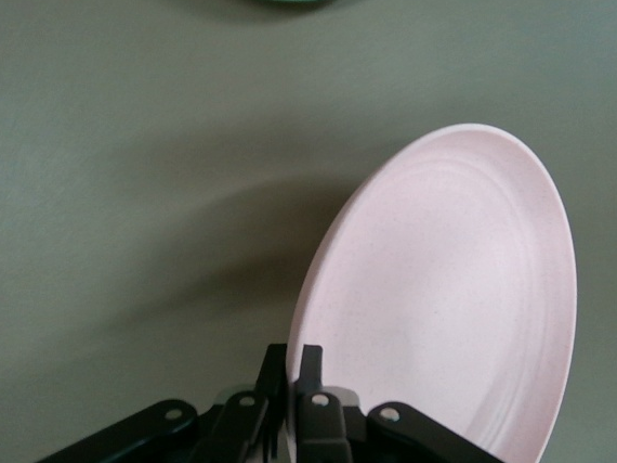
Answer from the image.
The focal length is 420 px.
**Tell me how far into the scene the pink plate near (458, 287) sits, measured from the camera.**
About 199 millimetres.

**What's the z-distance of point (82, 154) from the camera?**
Roughly 216 millimetres from the viewpoint.

